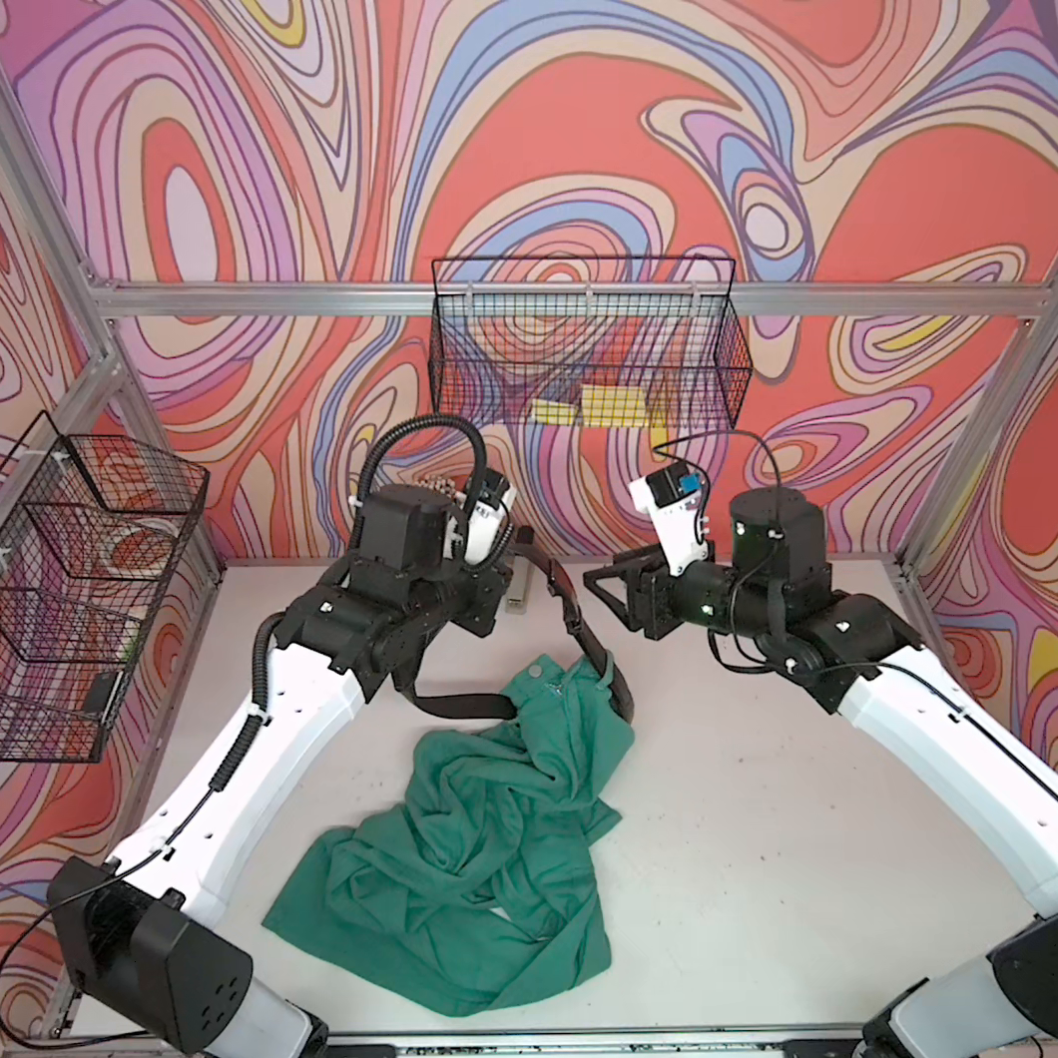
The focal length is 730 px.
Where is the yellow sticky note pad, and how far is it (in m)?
(608, 411), 0.853 m
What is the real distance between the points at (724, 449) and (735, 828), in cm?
56.5
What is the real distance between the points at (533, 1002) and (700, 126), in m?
0.971
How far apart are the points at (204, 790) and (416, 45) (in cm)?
76.2
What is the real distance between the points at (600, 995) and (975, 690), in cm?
74.1
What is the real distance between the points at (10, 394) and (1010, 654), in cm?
128.2
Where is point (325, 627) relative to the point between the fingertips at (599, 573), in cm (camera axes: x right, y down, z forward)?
-21.5, 5.5, -21.1
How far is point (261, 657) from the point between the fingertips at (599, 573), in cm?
35.3
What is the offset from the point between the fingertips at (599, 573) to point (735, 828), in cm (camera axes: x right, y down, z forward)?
19.0, 30.8, 19.3
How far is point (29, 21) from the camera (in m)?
0.716
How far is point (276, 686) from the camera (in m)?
0.494
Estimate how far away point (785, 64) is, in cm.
76.5
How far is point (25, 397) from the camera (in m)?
0.815
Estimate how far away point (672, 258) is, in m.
0.912
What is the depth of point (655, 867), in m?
0.897
